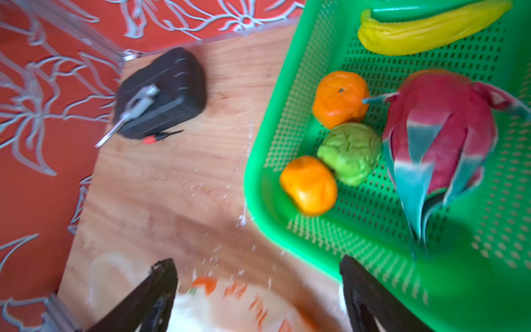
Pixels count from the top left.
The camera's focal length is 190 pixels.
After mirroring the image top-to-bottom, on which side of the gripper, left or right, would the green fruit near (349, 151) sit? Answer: Right.
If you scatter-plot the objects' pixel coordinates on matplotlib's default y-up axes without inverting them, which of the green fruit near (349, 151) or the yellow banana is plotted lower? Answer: The yellow banana.
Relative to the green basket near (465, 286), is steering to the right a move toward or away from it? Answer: Toward.
